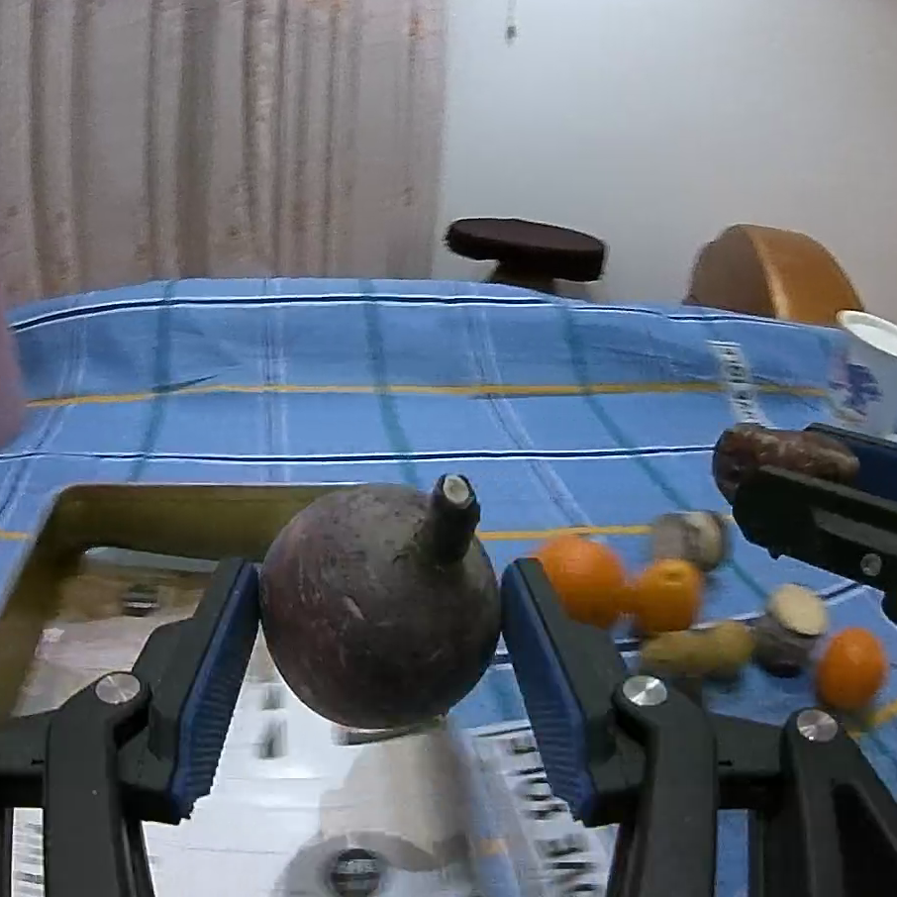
Give me the width of the purple fruit at (377, 583), please. [metres]
Answer:
0.044 m
What's the camera's distance to the purple fruit at (377, 583) in metres?
Answer:
0.101 m
How far away does the dark stool at (531, 252) sit from the point where this was shot in metres?
Answer:
2.057 m
Straight-line distance, the dark stool at (531, 252) to the purple fruit at (377, 583) in metres?
Answer:
2.121 m
